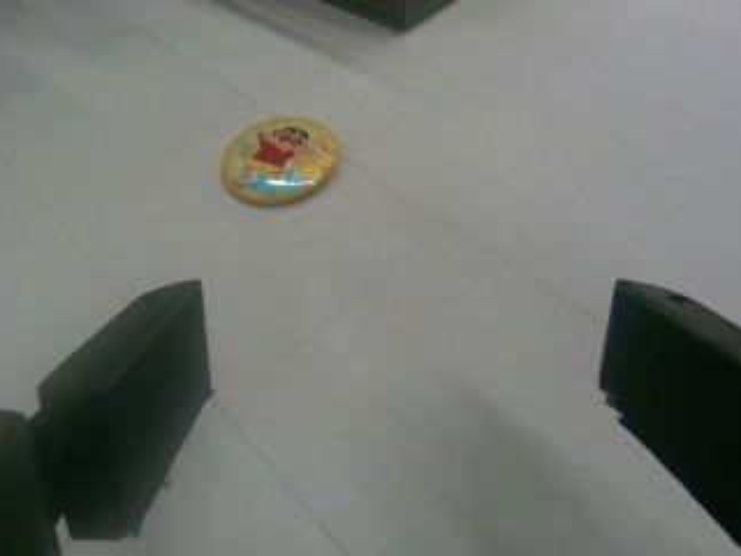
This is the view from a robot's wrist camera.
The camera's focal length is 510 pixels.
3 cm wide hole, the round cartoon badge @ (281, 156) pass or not No
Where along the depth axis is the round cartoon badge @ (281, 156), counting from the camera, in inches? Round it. Maybe 7 in.
